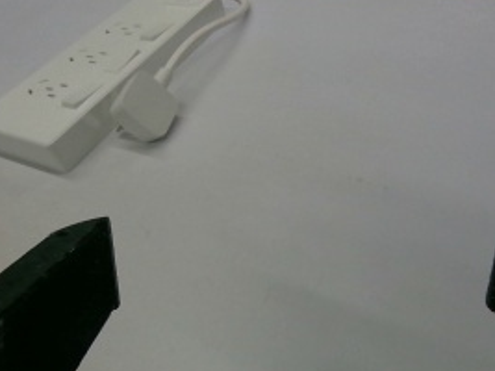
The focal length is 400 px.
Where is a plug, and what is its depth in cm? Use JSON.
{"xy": [143, 108], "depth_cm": 25.5}
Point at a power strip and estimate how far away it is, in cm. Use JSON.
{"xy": [47, 121], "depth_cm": 26.4}
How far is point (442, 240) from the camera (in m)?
0.188
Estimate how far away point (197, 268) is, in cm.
19.9
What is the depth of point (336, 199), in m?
0.213
